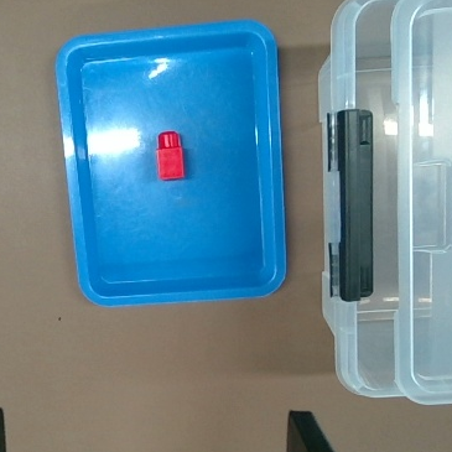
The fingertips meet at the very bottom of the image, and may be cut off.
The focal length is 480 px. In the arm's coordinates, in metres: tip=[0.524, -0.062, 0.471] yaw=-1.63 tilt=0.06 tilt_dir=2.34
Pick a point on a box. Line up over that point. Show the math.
Box: at (358, 352)
Going straight down, the gripper lands at: (183, 257)
Offset right in the picture ≈ 0.183 m
Offset up in the picture ≈ -0.082 m
Picture right, in the arm's axes = (cos(yaw), sin(yaw)) = (cos(-1.63), sin(-1.63)) = (-0.059, -0.998)
Picture up, in the arm's axes = (-sin(yaw), cos(yaw)) = (0.998, -0.059)
Move = offset right × picture right + offset up × picture up = 0.183 × (-0.059, -0.998) + (-0.082) × (0.998, -0.059) = (-0.093, -0.178) m
New position = tip + move = (0.524, -0.062) + (-0.093, -0.178) = (0.431, -0.240) m
Distance to move = √((-0.093)² + (-0.178)²) = 0.201 m
Lined up to begin with (within 0.02 m)? 0.201 ≥ 0.02, so no
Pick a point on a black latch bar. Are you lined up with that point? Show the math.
Black latch bar: at (352, 203)
Going straight down, the gripper lands at: (183, 257)
Offset right in the picture ≈ 0.162 m
Offset up in the picture ≈ 0.072 m
Picture right, in the arm's axes = (cos(yaw), sin(yaw)) = (cos(-1.63), sin(-1.63)) = (-0.059, -0.998)
Picture up, in the arm's axes = (-sin(yaw), cos(yaw)) = (0.998, -0.059)
Move = offset right × picture right + offset up × picture up = 0.162 × (-0.059, -0.998) + 0.072 × (0.998, -0.059) = (0.062, -0.166) m
New position = tip + move = (0.524, -0.062) + (0.062, -0.166) = (0.586, -0.228) m
Distance to move = √(0.062² + (-0.166)²) = 0.177 m
Lined up (within 0.02 m)? 0.177 ≥ 0.02, so no
